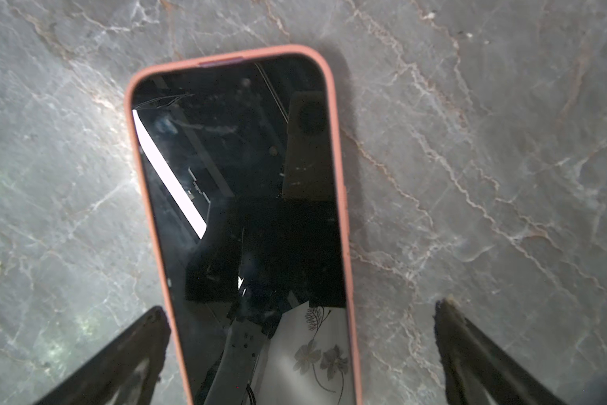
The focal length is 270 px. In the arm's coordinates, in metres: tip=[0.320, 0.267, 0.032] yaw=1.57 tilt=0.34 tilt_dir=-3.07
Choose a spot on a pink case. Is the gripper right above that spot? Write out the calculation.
Pink case: pixel (242, 209)
Spot straight below the gripper: (297, 294)
Gap right in the picture ≈ -0.022 m
Gap up in the picture ≈ 0.035 m
Picture right, in the arm's axes = (cos(yaw), sin(yaw)) = (cos(1.57), sin(1.57)) = (0.001, 1.000)
Picture up, in the arm's axes = (-sin(yaw), cos(yaw)) = (-1.000, 0.001)
Move = gap right × picture right + gap up × picture up = -0.022 × (0.001, 1.000) + 0.035 × (-1.000, 0.001) = (-0.035, -0.022) m
Target = tip + move = (0.320, 0.267) + (-0.035, -0.022) = (0.285, 0.245) m
Length of the move = √((-0.035)² + (-0.022)²) = 0.041 m
Lined up (within 0.02 m)? 0.041 ≥ 0.02, so no
